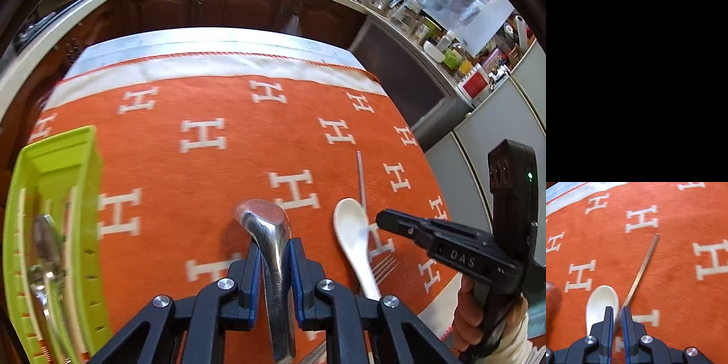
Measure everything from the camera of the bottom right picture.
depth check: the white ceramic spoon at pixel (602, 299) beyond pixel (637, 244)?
No
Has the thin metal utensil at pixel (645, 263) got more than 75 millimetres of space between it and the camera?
Yes
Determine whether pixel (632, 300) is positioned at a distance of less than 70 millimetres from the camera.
No
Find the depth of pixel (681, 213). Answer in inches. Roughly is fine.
Close to 7 inches.
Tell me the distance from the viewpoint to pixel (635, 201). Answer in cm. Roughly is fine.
Around 22 centimetres.
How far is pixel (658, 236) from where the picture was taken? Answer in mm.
182 millimetres or so.
